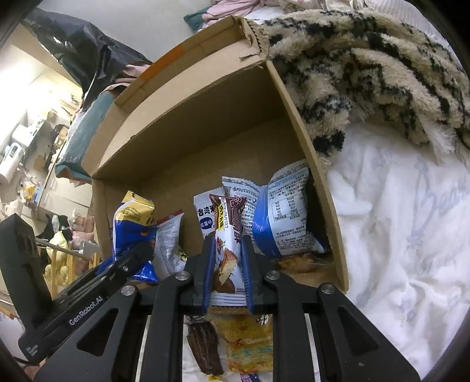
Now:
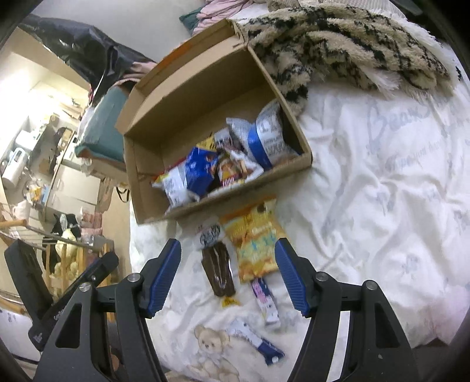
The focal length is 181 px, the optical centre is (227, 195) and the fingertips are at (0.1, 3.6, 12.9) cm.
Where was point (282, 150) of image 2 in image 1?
[300, 245]
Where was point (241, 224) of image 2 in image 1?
[232, 327]
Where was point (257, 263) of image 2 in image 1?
[248, 364]
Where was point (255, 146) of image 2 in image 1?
[262, 236]
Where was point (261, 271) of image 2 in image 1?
[252, 369]
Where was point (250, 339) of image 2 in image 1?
out of view
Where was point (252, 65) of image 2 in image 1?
[270, 92]
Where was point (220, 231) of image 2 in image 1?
[208, 315]
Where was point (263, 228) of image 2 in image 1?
[259, 340]
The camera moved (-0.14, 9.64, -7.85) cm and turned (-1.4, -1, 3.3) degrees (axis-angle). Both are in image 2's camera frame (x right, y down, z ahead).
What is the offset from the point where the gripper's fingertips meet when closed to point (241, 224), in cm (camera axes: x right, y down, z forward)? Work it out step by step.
Same point in image 1: (232, 327)
Lens distortion: too large to triangulate
Depth by eye ≈ 23.6 cm
Right of the camera = (x - centre x) × depth / focal length = (241 - 227) × 23.6 / 181 = 1.8 cm
Down from the camera = (y - centre y) × depth / focal length = (224 - 195) × 23.6 / 181 = 3.8 cm
Offset = (right, down, depth) - fingertips = (1.8, 3.8, 23.6) - (0.1, 3.6, 12.9) = (1.7, 0.2, 10.7) cm
Between the fingers? no
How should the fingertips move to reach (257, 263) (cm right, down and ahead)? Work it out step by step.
Same point in image 1: (248, 364)
Lens distortion: too large to triangulate
Depth by eye ≈ 21.7 cm
Right of the camera ≈ 3.7 cm
Down from the camera ≈ 8.6 cm
Offset = (right, down, depth) - fingertips = (3.7, 8.6, 21.7) - (0.1, 3.6, 12.9) = (3.6, 5.0, 8.8) cm
Between the fingers? no
